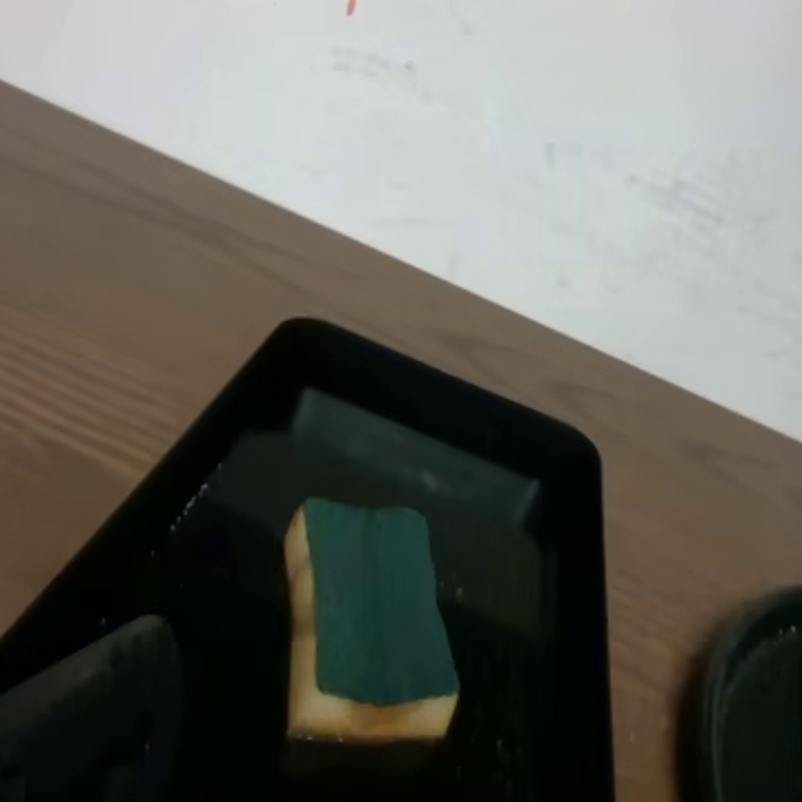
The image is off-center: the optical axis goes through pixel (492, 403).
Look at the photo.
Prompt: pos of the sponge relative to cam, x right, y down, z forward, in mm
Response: (-42, 86, 246)

